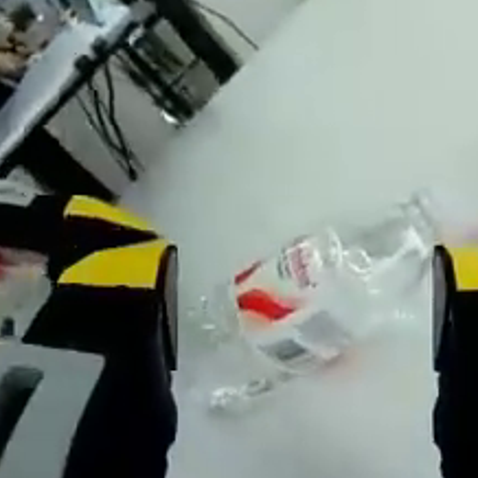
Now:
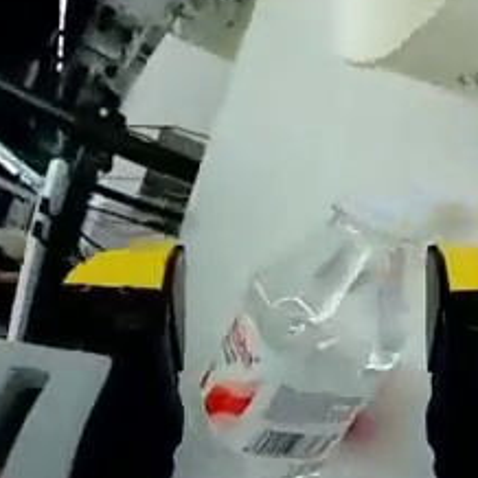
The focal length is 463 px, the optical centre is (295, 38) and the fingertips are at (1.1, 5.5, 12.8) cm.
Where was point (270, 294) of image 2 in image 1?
[342, 243]
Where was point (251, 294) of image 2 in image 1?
[322, 235]
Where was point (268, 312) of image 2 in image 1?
[337, 255]
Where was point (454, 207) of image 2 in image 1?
out of view
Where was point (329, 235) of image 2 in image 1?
[391, 211]
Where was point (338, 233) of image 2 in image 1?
[403, 213]
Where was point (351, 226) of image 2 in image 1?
[419, 214]
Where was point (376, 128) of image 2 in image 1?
[439, 137]
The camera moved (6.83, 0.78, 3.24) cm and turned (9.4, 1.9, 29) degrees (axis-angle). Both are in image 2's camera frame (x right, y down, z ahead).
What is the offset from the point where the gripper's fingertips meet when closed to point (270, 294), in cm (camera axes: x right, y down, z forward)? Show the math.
Match in image 1: (342, 243)
Lens distortion: too large to triangulate
Depth ≈ 14.0 cm
Right of the camera ≈ -0.8 cm
Down from the camera ≈ 8.7 cm
From the fingertips = (right, down, depth) − fingertips = (-0.8, 8.7, 14.0) − (1.1, 5.5, 12.8) = (-1.9, 3.2, 1.2) cm
Would the fingertips close on that exact spot? no
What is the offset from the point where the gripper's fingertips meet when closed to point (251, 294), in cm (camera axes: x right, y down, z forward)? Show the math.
Match in image 1: (322, 235)
Lens distortion: too large to triangulate
Depth ≈ 14.9 cm
Right of the camera ≈ -1.6 cm
Down from the camera ≈ 9.3 cm
From the fingertips = (right, down, depth) − fingertips = (-1.6, 9.3, 14.9) − (1.1, 5.5, 12.8) = (-2.7, 3.8, 2.1) cm
Would the fingertips close on that exact spot? no
